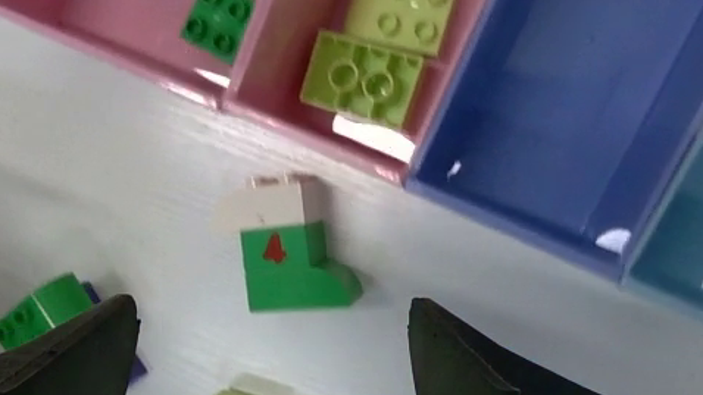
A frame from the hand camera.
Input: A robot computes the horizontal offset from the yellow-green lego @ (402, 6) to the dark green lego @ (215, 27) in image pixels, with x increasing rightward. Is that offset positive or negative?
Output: Negative
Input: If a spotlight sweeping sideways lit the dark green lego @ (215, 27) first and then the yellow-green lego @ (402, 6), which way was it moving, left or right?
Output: Right
